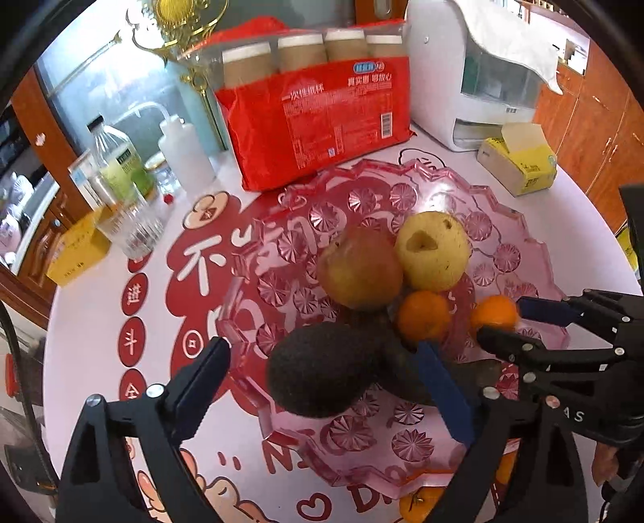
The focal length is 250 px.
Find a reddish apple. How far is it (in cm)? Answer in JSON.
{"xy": [358, 269], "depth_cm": 17.0}
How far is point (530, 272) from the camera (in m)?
0.161
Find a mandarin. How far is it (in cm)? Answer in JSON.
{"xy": [423, 316], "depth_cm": 17.0}
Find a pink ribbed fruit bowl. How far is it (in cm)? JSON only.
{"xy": [519, 257], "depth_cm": 17.4}
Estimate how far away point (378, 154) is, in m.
0.343
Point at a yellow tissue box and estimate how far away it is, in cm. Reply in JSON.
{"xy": [519, 160], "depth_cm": 24.9}
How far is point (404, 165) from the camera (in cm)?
22.1
